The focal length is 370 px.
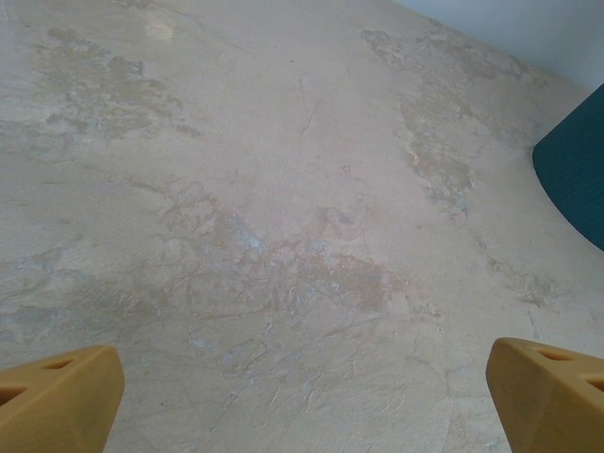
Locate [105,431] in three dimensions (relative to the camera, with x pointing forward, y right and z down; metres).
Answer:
(0.090, -0.048, 0.051)

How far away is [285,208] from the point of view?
27.9cm

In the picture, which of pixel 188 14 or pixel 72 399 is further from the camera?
pixel 188 14

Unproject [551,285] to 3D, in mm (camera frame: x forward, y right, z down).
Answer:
(347, 241, 58)

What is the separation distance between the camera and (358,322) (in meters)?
0.250

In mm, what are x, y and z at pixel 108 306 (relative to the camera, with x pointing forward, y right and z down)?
(199, -104, 45)

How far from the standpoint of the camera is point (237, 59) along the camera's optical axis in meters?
0.354

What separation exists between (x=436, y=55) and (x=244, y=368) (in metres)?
0.514

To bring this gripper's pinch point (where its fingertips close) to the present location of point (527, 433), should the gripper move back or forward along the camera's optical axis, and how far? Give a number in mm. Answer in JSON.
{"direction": "back", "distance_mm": 18}

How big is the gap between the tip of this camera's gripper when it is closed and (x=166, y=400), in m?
0.127

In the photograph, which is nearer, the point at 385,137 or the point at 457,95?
the point at 385,137

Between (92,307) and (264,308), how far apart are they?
97 millimetres

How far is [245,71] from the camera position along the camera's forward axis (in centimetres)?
35.0

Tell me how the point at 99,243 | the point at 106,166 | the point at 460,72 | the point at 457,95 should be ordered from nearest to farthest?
the point at 99,243 → the point at 106,166 → the point at 457,95 → the point at 460,72

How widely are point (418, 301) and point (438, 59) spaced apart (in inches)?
15.73

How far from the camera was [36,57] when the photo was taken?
0.884 ft

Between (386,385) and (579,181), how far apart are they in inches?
13.16

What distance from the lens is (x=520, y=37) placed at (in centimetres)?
63.6

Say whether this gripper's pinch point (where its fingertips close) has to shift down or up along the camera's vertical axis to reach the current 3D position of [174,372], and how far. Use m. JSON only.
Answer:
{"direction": "down", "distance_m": 0.044}

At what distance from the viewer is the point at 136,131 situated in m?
0.267

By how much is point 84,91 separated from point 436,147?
1.099ft

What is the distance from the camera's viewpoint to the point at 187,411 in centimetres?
18.6

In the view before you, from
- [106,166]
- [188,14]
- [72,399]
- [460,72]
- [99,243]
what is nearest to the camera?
[72,399]

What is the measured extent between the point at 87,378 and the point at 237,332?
0.450ft

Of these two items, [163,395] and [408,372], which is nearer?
[163,395]

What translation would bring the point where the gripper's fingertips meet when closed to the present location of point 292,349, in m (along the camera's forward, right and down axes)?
(0.130, -0.005, 0.042)

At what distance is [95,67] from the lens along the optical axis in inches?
11.21
